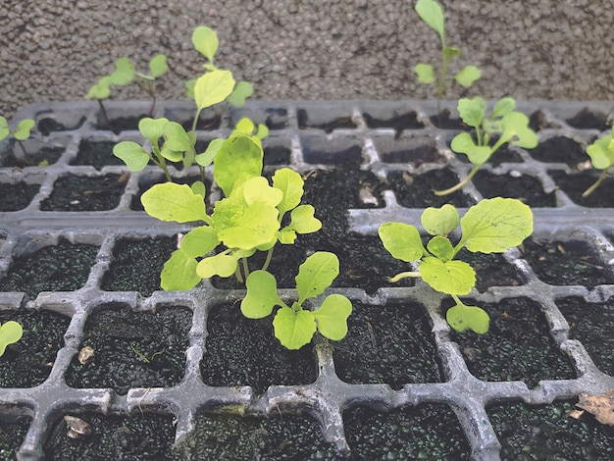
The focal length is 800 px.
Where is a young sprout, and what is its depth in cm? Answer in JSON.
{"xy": [441, 252], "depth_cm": 25.7}
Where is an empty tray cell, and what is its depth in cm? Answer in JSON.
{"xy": [405, 434], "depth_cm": 23.7}
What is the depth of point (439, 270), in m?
0.25
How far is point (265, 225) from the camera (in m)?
0.23
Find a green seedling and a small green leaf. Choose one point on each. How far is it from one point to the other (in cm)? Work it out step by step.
Green seedling: at (230, 216), depth ~ 24.0 cm
Small green leaf: at (496, 225), depth ~ 25.3 cm
Offset across the image ~ 8.3 cm
Depth offset = 25.3 - 24.0 = 1.3 cm
Straight-line distance = sqrt(offset across the image**2 + depth offset**2) = sqrt(8.3**2 + 1.3**2) = 8.4 cm
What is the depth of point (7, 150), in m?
0.34
